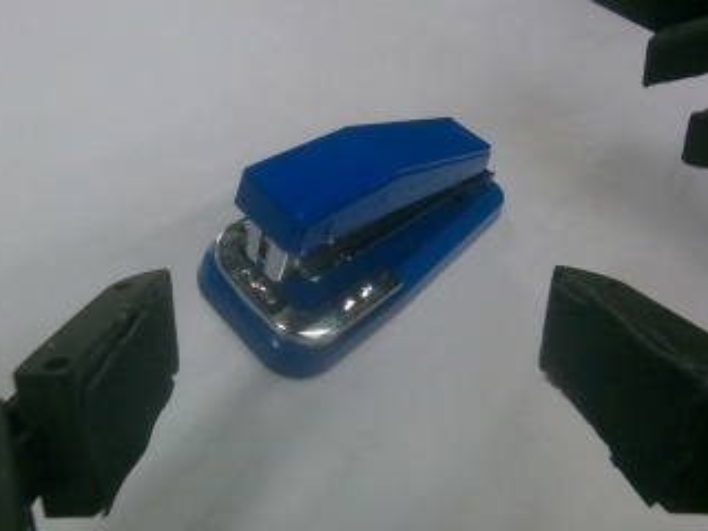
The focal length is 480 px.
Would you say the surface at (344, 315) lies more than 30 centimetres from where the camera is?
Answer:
no
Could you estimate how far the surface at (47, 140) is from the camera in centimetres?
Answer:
18.3 centimetres
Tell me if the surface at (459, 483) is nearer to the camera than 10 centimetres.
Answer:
no
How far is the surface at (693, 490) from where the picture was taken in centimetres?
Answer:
6.9 centimetres
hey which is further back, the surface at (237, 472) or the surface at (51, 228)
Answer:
the surface at (51, 228)
